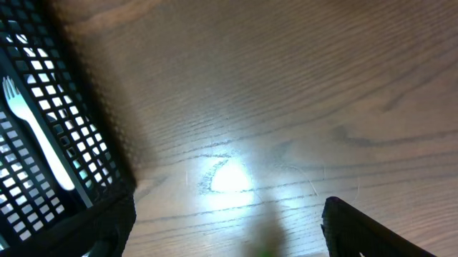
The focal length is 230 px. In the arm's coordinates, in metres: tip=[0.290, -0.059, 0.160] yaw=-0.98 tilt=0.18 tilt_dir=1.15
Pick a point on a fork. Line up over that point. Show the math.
Fork: at (18, 106)
Going straight down, the gripper lands at: (242, 116)
Error right in the picture ≈ -0.263 m
Error up in the picture ≈ 0.009 m
Picture right, in the arm's axes = (cos(yaw), sin(yaw)) = (cos(-0.98), sin(-0.98)) = (0.557, -0.830)
Picture up, in the arm's axes = (-sin(yaw), cos(yaw)) = (0.830, 0.557)
Move = error right · picture right + error up · picture up = -0.263 · (0.557, -0.830) + 0.009 · (0.830, 0.557) = (-0.139, 0.223) m
New position = tip + move = (0.290, -0.059) + (-0.139, 0.223) = (0.151, 0.164) m
Length of the move = √((-0.139)² + 0.223²) = 0.263 m
Lined up before the move (within 0.02 m)? 0.263 ≥ 0.02, so no
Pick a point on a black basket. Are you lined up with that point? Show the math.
Black basket: at (37, 203)
Going straight down, the gripper lands at: (242, 116)
Error right in the picture ≈ -0.242 m
Error up in the picture ≈ -0.106 m
Picture right, in the arm's axes = (cos(yaw), sin(yaw)) = (cos(-0.98), sin(-0.98)) = (0.557, -0.830)
Picture up, in the arm's axes = (-sin(yaw), cos(yaw)) = (0.830, 0.557)
Move = error right · picture right + error up · picture up = -0.242 · (0.557, -0.830) + (-0.106) · (0.830, 0.557) = (-0.223, 0.142) m
New position = tip + move = (0.290, -0.059) + (-0.223, 0.142) = (0.067, 0.083) m
Length of the move = √((-0.223)² + 0.142²) = 0.264 m
Lined up (within 0.02 m)? 0.264 ≥ 0.02, so no
